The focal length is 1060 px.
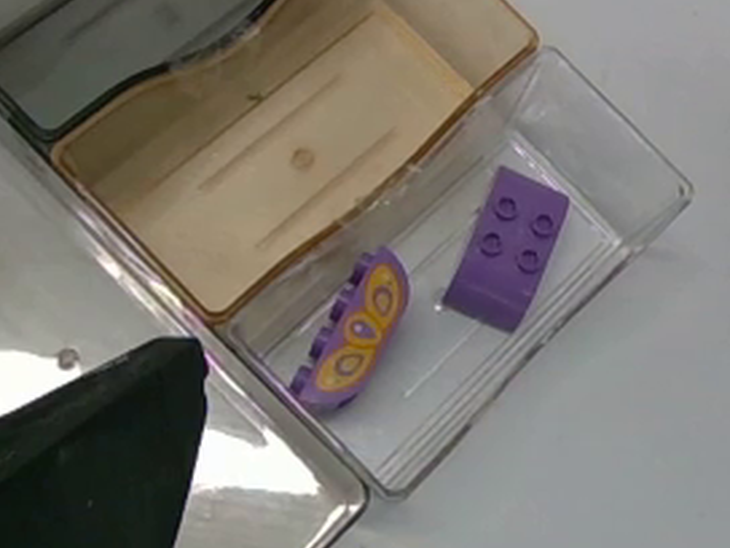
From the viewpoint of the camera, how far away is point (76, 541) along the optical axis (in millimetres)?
116

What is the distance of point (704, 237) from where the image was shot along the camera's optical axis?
44.2 centimetres

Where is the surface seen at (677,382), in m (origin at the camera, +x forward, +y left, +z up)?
(0.424, -0.129, -0.045)

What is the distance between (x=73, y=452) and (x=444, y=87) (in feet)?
1.153

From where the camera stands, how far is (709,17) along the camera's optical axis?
0.471m

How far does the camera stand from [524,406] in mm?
416

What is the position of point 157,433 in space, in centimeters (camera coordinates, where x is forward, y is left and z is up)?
(13.8, 2.5, -2.0)

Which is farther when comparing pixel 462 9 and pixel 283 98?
pixel 283 98

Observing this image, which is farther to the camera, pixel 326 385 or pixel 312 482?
pixel 312 482

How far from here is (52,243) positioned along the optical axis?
41.4cm

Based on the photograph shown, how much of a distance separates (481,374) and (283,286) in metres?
0.095

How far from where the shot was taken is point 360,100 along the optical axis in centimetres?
44.1

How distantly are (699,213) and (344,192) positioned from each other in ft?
0.504

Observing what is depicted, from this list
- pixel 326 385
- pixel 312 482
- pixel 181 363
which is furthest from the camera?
pixel 312 482

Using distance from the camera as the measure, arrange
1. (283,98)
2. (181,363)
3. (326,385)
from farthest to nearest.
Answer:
(283,98) > (326,385) > (181,363)

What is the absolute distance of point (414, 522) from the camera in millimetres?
401

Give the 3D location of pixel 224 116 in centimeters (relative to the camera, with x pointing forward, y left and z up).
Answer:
(42.9, 5.4, 6.2)

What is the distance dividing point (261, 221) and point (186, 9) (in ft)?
0.314

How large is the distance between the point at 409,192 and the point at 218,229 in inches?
3.05

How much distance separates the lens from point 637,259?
436 mm

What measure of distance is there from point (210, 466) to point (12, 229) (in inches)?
4.54

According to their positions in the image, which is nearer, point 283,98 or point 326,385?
point 326,385

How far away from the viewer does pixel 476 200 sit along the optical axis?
43.5 centimetres
